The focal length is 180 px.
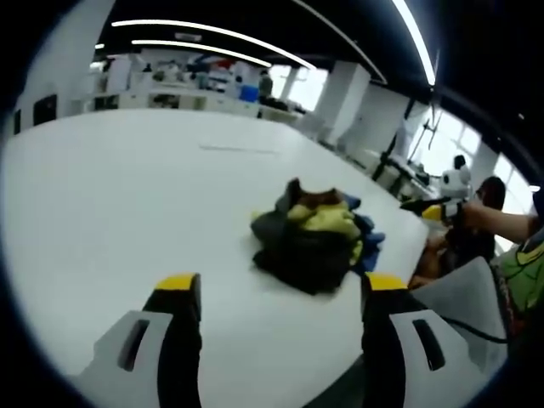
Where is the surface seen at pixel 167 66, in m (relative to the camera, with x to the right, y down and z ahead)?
(-3.476, -4.170, 3.654)

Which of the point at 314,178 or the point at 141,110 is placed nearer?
the point at 314,178

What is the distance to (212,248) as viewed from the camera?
0.221 meters

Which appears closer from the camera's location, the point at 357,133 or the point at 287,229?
the point at 287,229

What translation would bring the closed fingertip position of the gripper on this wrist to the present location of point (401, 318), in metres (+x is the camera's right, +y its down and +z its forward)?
(0.057, 0.002, -0.071)

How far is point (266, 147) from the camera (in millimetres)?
650

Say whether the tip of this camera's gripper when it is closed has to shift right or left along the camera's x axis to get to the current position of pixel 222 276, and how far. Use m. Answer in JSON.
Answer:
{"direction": "left", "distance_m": 0.064}

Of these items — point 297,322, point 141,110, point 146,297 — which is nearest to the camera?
point 146,297

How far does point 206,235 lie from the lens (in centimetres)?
23.5

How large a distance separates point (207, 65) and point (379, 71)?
5224 millimetres

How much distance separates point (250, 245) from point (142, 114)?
0.855m

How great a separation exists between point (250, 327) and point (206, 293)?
2.34 inches

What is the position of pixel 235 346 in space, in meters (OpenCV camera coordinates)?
(-0.042, 0.141, 0.128)

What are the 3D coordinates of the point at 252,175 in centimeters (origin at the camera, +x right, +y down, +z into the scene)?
(-6.5, -5.9, 42.8)

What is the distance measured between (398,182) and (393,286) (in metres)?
2.151

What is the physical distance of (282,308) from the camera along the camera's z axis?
0.598ft

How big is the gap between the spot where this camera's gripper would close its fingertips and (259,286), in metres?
0.093

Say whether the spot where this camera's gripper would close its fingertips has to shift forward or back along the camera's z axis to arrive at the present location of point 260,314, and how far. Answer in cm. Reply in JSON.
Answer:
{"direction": "forward", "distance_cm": 4.3}

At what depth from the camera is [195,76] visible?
14.151 feet

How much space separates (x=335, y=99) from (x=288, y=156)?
4249 mm

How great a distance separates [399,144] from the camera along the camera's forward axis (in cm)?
91.0

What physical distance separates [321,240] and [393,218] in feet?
1.370

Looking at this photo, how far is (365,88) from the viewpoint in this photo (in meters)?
3.742

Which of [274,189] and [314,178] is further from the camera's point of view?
[314,178]

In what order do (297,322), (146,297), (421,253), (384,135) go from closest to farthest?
(146,297) → (297,322) → (421,253) → (384,135)

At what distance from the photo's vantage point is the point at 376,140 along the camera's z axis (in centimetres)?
406.9

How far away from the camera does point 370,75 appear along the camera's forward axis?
11.520 ft
